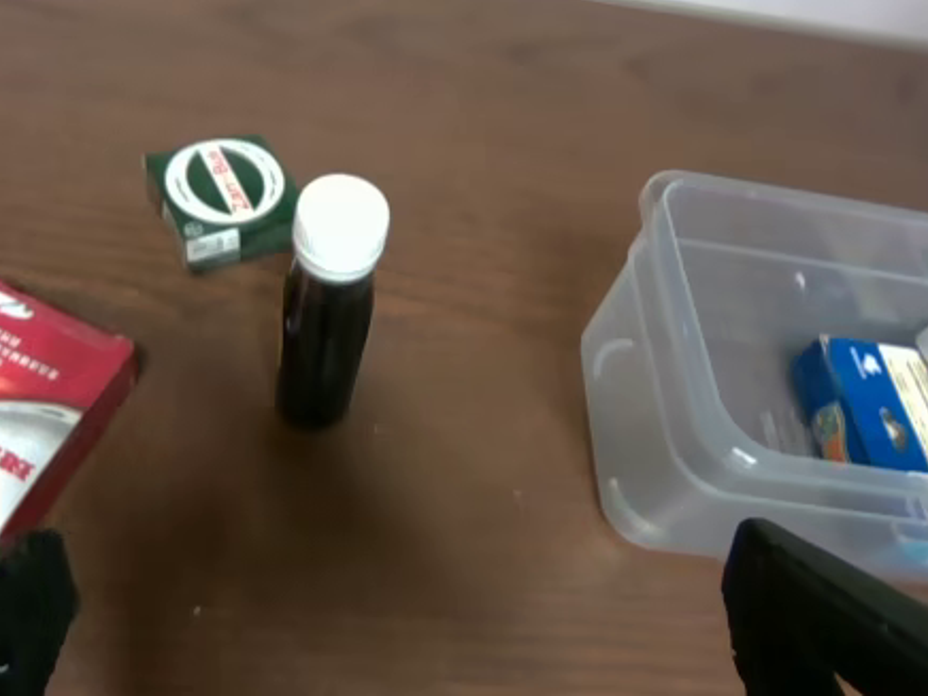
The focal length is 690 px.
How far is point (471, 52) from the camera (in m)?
0.485
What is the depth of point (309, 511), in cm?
27.4
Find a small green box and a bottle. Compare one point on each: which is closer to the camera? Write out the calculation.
Small green box: pixel (222, 188), depth ≈ 33.1 cm
Bottle: pixel (341, 220), depth ≈ 21.5 cm
Compare the depths: 21.5 < 33.1
Closer: bottle
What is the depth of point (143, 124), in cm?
38.7
